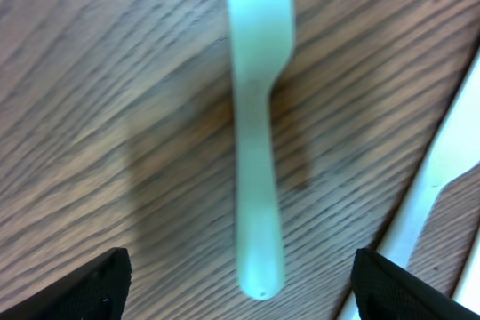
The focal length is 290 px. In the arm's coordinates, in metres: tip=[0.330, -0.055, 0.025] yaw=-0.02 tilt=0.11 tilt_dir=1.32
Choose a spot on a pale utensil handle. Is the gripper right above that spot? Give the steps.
Pale utensil handle: at (260, 236)
Where the gripper would land: (234, 213)
Offset right in the image: about 0.011 m
Offset up in the image: about -0.012 m
Image right, in the arm's axes = (cos(yaw), sin(yaw)) = (cos(-0.02), sin(-0.02)) = (1.000, -0.020)
Image up, in the arm's axes = (-sin(yaw), cos(yaw)) = (0.020, 1.000)
Move = offset right * image right + offset up * image up = 0.011 * (1.000, -0.020) + (-0.012) * (0.020, 1.000) = (0.011, -0.012) m
Target = tip + move = (0.330, -0.055) + (0.011, -0.012) = (0.341, -0.067) m
Length of the move = sqrt(0.011^2 + (-0.012)^2) = 0.016 m
Lined up (within 0.02 m)? 0.016 < 0.02, so yes
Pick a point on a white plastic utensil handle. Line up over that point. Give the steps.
White plastic utensil handle: at (476, 292)
Where the gripper would land: (234, 213)
Offset right in the image: about 0.118 m
Offset up in the image: about -0.042 m
Image right, in the arm's axes = (cos(yaw), sin(yaw)) = (cos(-0.02), sin(-0.02)) = (1.000, -0.020)
Image up, in the arm's axes = (-sin(yaw), cos(yaw)) = (0.020, 1.000)
Move = offset right * image right + offset up * image up = 0.118 * (1.000, -0.020) + (-0.042) * (0.020, 1.000) = (0.117, -0.044) m
Target = tip + move = (0.330, -0.055) + (0.117, -0.044) = (0.447, -0.099) m
Length of the move = sqrt(0.117^2 + (-0.044)^2) = 0.125 m
Lined up to begin with (within 0.02 m)? 0.125 >= 0.02, so no
